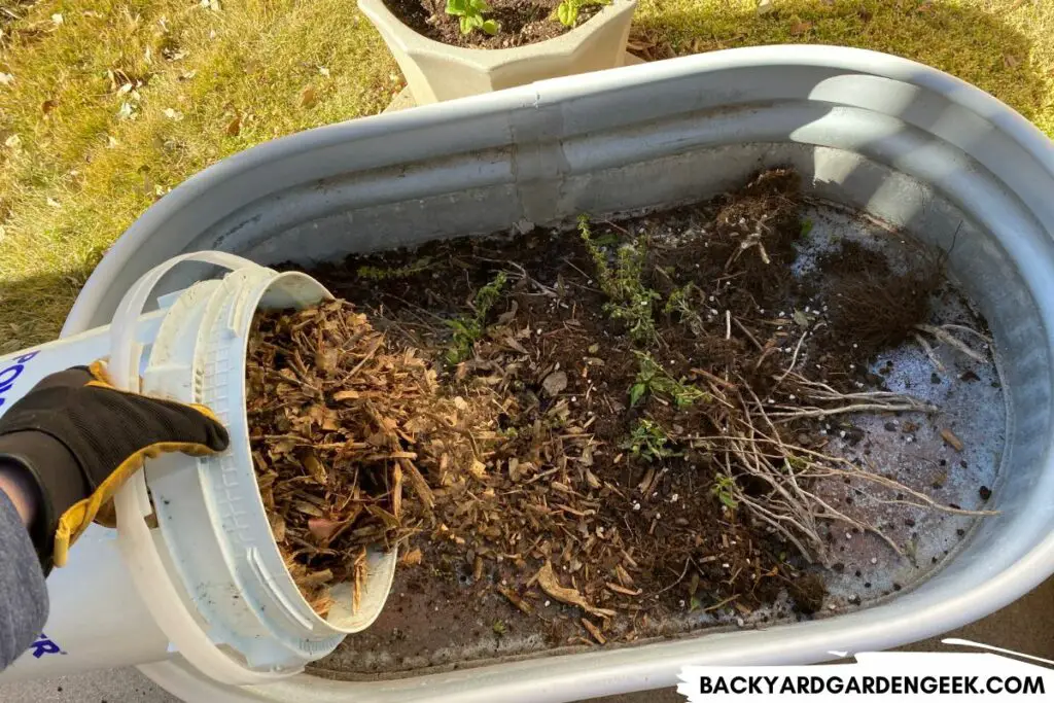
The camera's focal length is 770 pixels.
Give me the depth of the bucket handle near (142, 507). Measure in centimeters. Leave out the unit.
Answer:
53.2
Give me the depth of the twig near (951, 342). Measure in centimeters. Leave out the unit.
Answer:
82.2
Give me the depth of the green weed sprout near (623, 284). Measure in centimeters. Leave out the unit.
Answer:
83.4
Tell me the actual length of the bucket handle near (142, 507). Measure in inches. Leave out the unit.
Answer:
10.4
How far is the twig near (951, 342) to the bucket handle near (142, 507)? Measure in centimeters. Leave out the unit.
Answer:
78.4
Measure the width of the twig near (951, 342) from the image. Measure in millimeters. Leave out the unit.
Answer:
9
